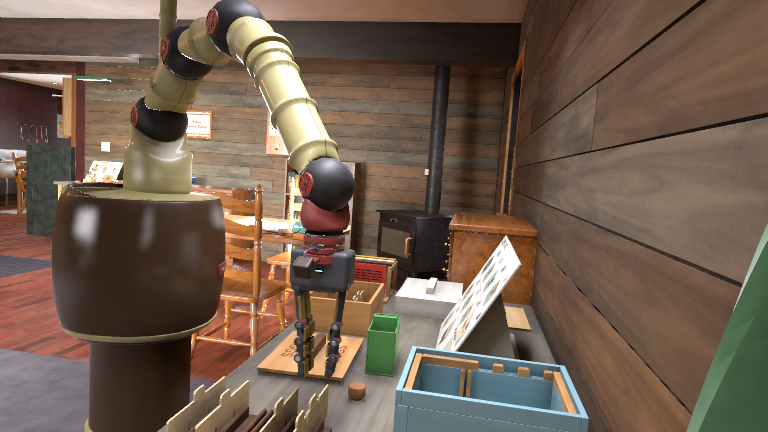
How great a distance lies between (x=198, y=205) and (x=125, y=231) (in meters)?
0.17

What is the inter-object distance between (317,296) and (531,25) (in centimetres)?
205.8

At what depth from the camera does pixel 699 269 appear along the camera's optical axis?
484 millimetres

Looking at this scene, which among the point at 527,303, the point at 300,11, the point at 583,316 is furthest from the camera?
the point at 300,11

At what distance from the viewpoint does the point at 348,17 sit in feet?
11.84

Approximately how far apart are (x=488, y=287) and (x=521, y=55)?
2472mm

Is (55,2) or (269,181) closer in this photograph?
(55,2)

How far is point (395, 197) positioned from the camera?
18.020ft

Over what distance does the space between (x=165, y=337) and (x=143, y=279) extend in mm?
156

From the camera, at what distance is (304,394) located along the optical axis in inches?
34.84

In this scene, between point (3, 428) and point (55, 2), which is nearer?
point (3, 428)

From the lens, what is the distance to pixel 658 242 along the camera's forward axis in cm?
59.0

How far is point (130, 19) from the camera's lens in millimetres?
4036

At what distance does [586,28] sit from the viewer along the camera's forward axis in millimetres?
1138

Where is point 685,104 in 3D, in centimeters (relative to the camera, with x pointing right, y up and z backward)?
(33.9, 12.6, -54.7)

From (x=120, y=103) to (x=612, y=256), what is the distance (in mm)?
6568

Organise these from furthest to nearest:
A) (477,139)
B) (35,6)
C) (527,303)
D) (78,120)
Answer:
(78,120) → (477,139) → (35,6) → (527,303)

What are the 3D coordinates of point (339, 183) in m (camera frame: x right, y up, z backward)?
(-0.064, 0.047, -0.702)

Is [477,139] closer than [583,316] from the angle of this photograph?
No

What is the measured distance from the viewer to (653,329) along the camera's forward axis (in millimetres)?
582

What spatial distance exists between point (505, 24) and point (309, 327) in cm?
329.4

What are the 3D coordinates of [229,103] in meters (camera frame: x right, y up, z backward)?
(-1.835, 1.336, -5.772)

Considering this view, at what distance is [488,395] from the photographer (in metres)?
0.75
